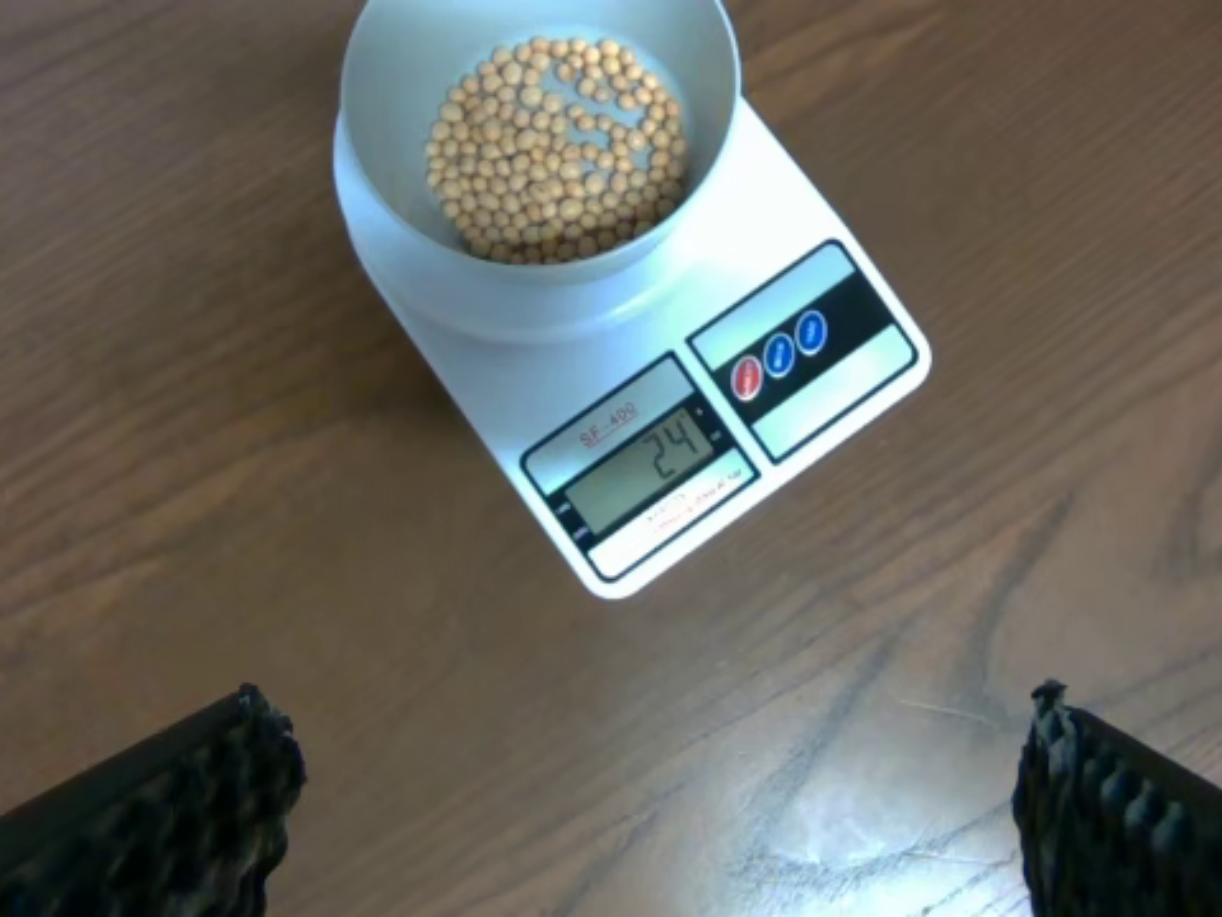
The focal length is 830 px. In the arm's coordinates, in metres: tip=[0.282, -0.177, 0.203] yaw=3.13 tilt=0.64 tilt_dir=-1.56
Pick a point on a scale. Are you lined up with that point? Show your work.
Scale: at (823, 383)
Spot straight below the gripper: (667, 655)
Gap right in the picture ≈ 0.056 m
Gap up in the picture ≈ 0.098 m
Picture right, in the arm's axes = (cos(yaw), sin(yaw)) = (cos(3.13), sin(3.13)) = (-1.000, 0.012)
Picture up, in the arm's axes = (-sin(yaw), cos(yaw)) = (-0.012, -1.000)
Move = gap right × picture right + gap up × picture up = 0.056 × (-1.000, 0.012) + 0.098 × (-0.012, -1.000) = (-0.057, -0.097) m
New position = tip + move = (0.282, -0.177) + (-0.057, -0.097) = (0.225, -0.274) m
Distance to move = √((-0.057)² + (-0.097)²) = 0.113 m
Lined up (within 0.02 m)? 0.113 ≥ 0.02, so no
